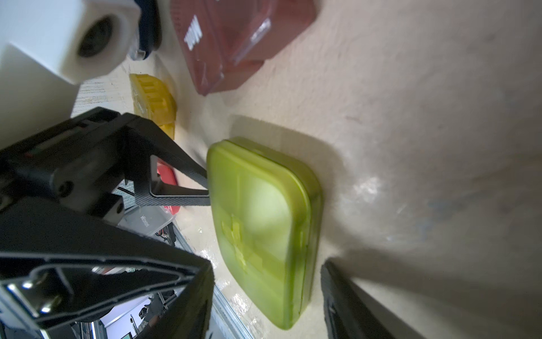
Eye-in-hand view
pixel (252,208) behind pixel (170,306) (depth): 2.1 cm
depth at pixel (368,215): 7.1 cm
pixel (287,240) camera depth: 7.7 cm
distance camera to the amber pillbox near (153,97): 16.3 cm
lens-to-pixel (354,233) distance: 7.8 cm
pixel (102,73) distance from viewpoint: 9.0 cm
